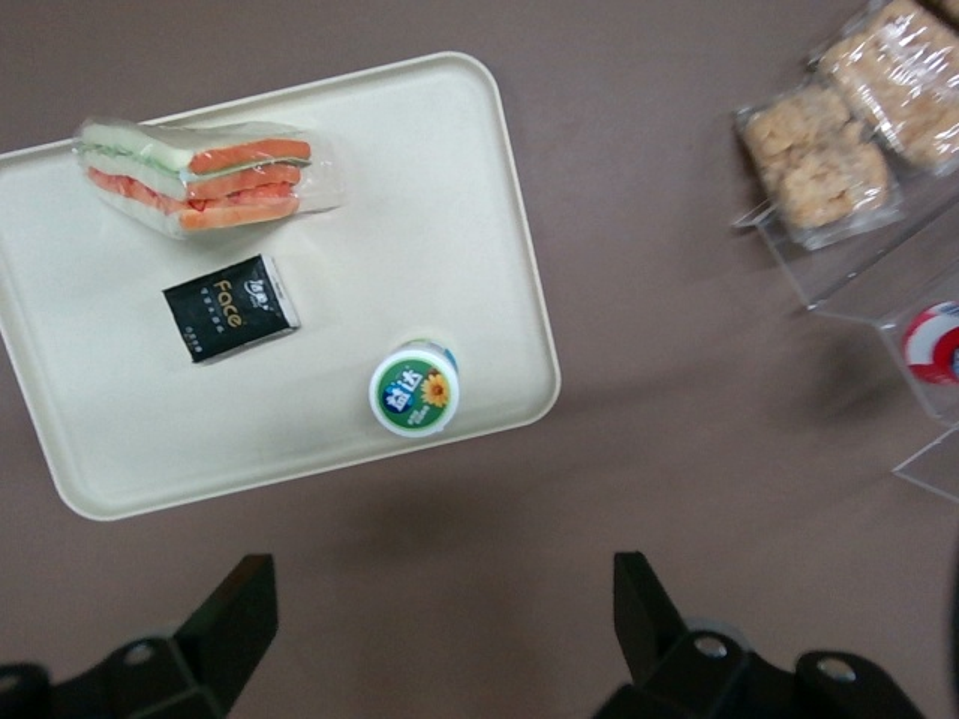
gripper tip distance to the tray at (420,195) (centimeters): 31
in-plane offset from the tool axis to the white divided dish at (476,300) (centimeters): White divided dish not visible.
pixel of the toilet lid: No toilet lid in view.
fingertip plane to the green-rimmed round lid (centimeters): 19
